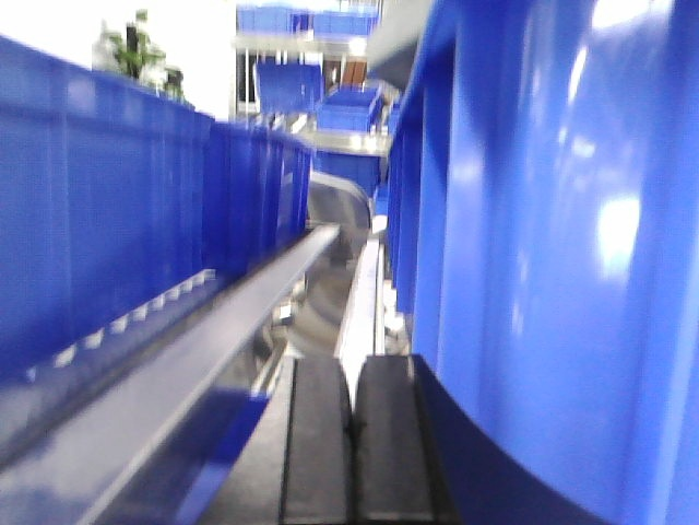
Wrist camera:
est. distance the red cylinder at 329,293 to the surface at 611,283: Not in frame.
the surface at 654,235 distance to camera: 13 cm.
